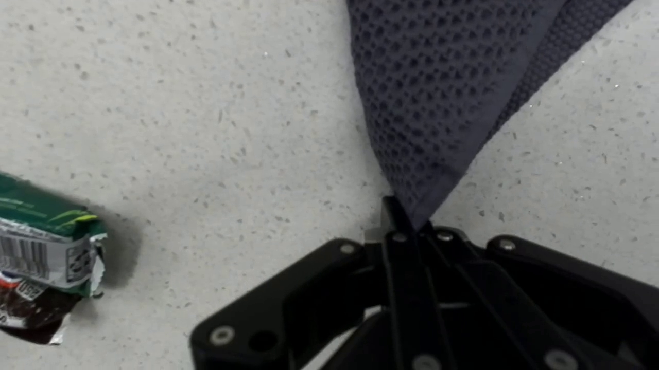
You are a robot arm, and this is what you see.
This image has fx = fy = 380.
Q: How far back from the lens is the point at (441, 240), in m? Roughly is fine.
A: 0.12 meters.
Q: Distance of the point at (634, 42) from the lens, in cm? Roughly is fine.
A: 15 centimeters.
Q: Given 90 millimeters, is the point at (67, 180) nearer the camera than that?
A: Nope.
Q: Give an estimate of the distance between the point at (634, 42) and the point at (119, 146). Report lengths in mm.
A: 226 millimeters.
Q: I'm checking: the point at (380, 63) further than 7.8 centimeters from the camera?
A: Yep.
